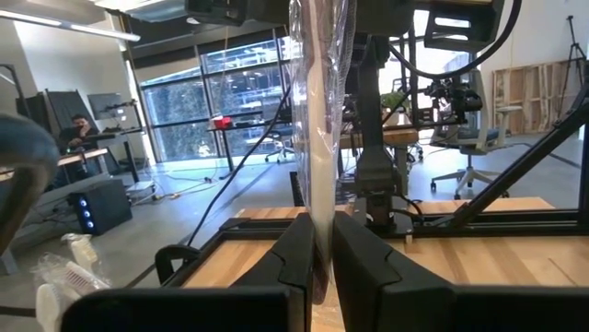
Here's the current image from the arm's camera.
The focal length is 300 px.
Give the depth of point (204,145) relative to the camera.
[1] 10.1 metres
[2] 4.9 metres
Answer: [2]
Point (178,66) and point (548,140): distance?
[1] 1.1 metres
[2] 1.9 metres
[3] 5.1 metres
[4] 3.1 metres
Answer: [3]
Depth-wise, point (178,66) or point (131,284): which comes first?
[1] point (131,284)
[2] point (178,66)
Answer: [1]
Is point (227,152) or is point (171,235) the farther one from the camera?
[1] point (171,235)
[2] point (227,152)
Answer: [2]
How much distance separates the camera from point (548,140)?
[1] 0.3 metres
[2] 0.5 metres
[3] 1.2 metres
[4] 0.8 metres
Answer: [2]
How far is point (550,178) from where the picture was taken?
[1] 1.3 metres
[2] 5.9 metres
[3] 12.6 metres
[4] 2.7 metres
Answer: [4]
